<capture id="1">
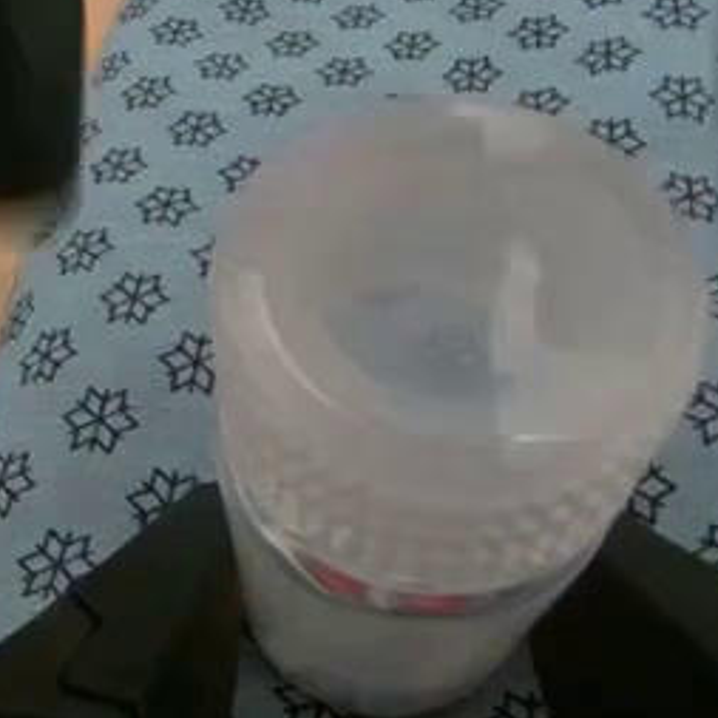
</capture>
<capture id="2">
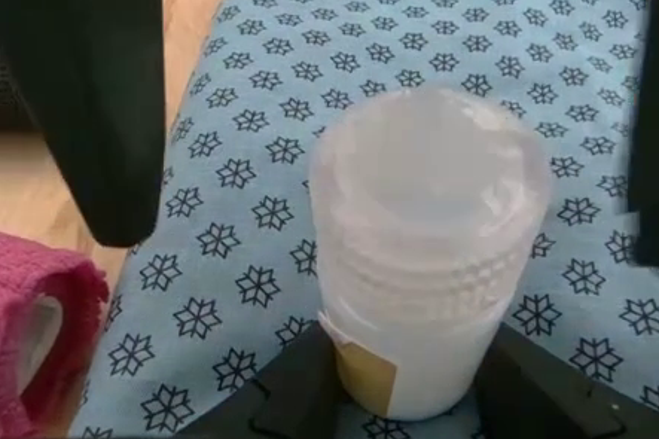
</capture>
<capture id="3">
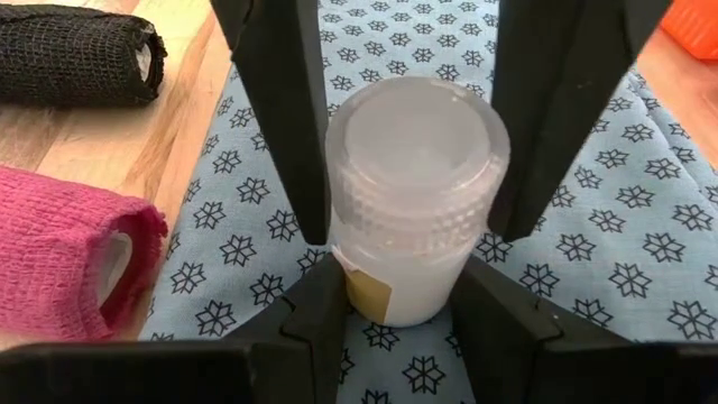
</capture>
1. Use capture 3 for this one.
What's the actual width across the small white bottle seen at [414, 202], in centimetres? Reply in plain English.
Close to 3.0 centimeters.
